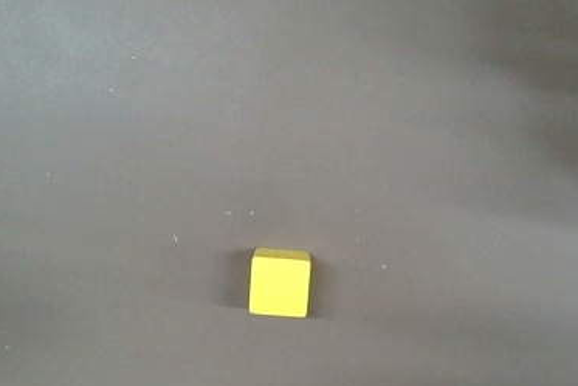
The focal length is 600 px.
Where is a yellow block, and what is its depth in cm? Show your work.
Location: (281, 272)
Opposite edges: (251, 280), (309, 285)
Size in the image = sqrt((309 - 251)^2 + (285 - 280)^2) = 58 px
True size ≈ 4.8 cm
Distance = focal length * true size / size in the image = 600 * 4.8 / 58 = 49.7 cm
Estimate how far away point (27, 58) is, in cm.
52.9
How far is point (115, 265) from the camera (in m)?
0.557
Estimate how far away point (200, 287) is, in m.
0.560
